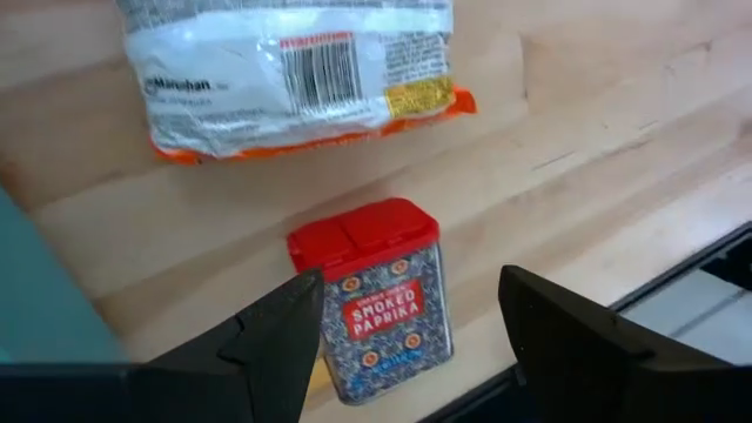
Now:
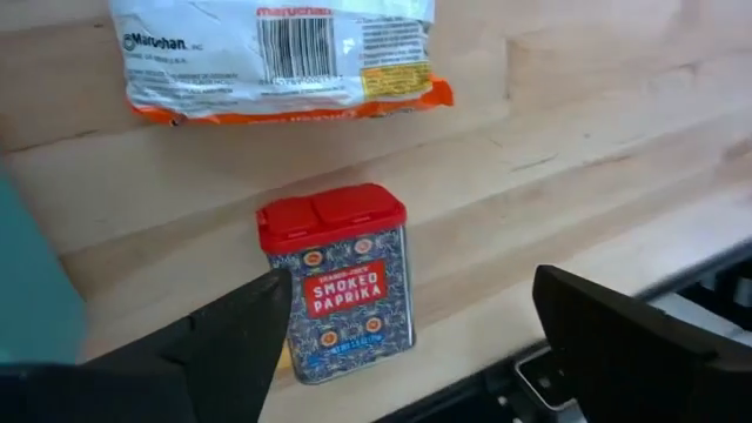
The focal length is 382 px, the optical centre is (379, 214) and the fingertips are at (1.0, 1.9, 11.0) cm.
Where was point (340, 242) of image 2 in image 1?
[377, 266]
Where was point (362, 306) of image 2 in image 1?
[401, 324]
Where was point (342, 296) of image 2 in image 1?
[381, 317]
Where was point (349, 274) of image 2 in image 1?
[386, 295]
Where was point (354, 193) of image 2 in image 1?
[381, 210]
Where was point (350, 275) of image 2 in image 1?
[388, 296]
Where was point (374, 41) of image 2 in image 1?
[396, 59]
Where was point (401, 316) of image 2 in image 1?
[439, 329]
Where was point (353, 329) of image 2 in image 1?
[392, 347]
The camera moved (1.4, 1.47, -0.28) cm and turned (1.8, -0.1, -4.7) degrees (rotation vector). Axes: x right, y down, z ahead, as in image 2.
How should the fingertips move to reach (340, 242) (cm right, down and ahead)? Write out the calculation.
Same point in image 1: (377, 266)
Lens distortion: small
Without the rotation = (377, 266) rotated by (-1.8, 0.1, 4.7) degrees = (373, 278)
Parallax in y = 278 - 242 = 36 px
Pixels from centre = 278 - 214 = 64 px
Depth = (focal length * move down - pixels from centre * move ahead) / parallax = (382 * 1.47 - 64 * (-0.28)) / 36 = (561.54 - (-17.92)) / 36 = 579.46 / 36 = 16.1 cm
Right of the camera = (x - centre x) * depth / focal length = (340 - 379) * 16.1 / 382 = -1.6 cm
Down from the camera = (y - centre y) * depth / focal length = (242 - 214) * 16.1 / 382 = 1.2 cm
Offset = (right, down, depth) - fingertips = (-1.6, 1.2, 16.1) - (1.0, 1.9, 11.0) = (-2.6, -0.7, 5.1) cm
Between the fingers? no
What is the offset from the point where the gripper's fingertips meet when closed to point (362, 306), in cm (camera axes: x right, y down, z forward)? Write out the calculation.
Same point in image 1: (401, 324)
Lens distortion: small
Without the rotation = (401, 324) rotated by (-1.8, 0.1, 4.7) degrees = (392, 339)
Parallax in y = 339 - 306 = 33 px
Pixels from centre = 339 - 214 = 125 px
Depth = (focal length * move down - pixels from centre * move ahead) / parallax = (382 * 1.47 - 125 * (-0.28)) / 33 = (561.54 - (-35)) / 33 = 596.54 / 33 = 18.1 cm
Right of the camera = (x - centre x) * depth / focal length = (362 - 379) * 18.1 / 382 = -0.8 cm
Down from the camera = (y - centre y) * depth / focal length = (306 - 214) * 18.1 / 382 = 4.4 cm
Offset = (right, down, depth) - fingertips = (-0.8, 4.4, 18.1) - (1.0, 1.9, 11.0) = (-1.8, 2.5, 7.1) cm
Between the fingers? no
